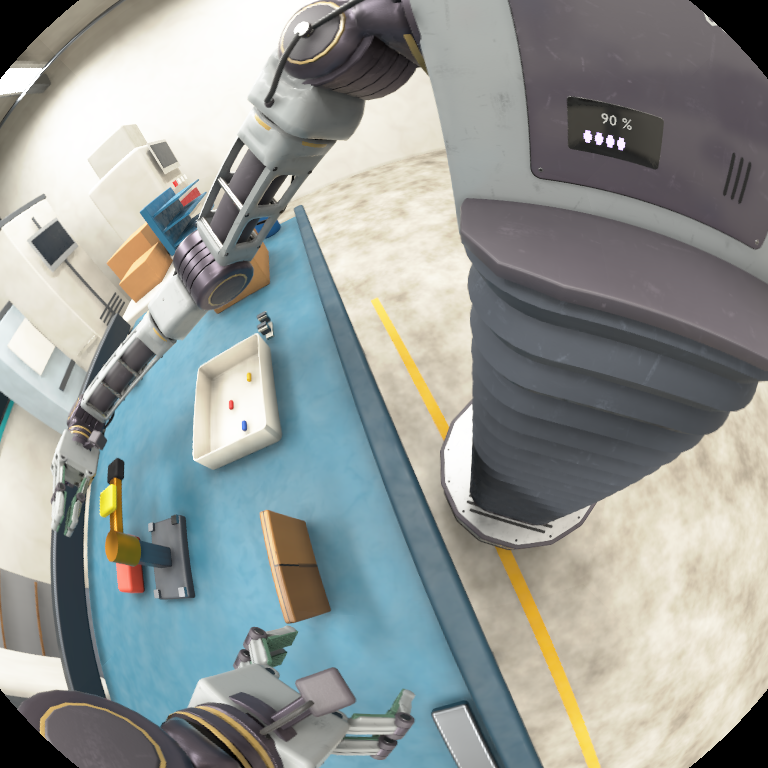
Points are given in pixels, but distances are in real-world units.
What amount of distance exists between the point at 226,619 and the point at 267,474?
0.819 ft

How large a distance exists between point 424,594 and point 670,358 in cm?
33.3

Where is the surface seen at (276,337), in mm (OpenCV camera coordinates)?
(-224, -97, 584)

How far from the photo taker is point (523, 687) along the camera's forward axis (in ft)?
1.949

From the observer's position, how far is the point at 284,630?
0.640ft

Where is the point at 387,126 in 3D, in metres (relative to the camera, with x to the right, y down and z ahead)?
(0.051, -3.757, 3.164)

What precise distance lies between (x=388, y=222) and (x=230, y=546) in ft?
8.957

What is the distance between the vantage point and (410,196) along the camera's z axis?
2.702 metres

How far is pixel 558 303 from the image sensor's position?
0.476 feet

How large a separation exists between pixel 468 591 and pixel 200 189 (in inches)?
197.89

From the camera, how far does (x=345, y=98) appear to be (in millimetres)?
188

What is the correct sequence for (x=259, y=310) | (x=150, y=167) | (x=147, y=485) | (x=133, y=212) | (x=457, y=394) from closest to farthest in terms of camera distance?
1. (x=147, y=485)
2. (x=259, y=310)
3. (x=457, y=394)
4. (x=150, y=167)
5. (x=133, y=212)

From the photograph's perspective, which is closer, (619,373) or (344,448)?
(619,373)

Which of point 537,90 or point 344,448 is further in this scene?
point 344,448

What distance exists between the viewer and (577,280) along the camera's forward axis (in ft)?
0.422

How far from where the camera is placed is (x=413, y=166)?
10.934ft

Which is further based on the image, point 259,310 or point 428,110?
point 428,110

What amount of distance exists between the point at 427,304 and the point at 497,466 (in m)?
1.428

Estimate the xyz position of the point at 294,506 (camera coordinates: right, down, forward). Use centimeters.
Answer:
(-12.6, 17.2, 37.9)

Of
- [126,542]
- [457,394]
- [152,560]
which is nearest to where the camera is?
[126,542]

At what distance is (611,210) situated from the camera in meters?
0.146

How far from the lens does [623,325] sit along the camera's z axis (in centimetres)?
12.8

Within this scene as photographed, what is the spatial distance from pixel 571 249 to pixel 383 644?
420 mm
